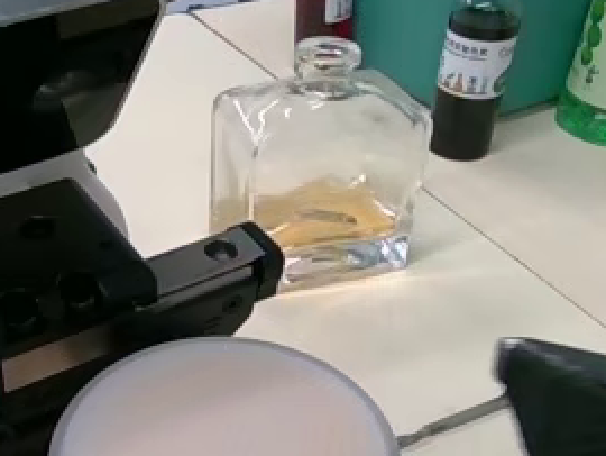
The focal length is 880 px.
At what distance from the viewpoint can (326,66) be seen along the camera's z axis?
404 mm

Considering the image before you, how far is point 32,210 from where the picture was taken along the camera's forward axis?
0.141 meters

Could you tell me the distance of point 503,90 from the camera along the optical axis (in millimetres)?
588

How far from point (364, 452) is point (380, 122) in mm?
337

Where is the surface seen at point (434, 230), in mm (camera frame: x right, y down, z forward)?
(69, 2, 494)

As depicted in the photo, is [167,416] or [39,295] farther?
[39,295]

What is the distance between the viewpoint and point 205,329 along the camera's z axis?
15.1 cm

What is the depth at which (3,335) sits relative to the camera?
123 millimetres

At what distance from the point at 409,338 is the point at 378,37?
263 mm

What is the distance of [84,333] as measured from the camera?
0.130 meters

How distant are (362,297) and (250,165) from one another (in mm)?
88

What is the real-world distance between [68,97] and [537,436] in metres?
0.078

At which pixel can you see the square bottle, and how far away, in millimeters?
(319,187), 422 millimeters

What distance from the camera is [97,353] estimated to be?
5.21 inches

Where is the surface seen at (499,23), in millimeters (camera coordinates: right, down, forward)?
(104, -110, 516)

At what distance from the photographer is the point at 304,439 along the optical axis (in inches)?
3.74

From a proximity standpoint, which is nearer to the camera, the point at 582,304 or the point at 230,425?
the point at 230,425

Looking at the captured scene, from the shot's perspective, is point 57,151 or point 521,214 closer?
point 57,151
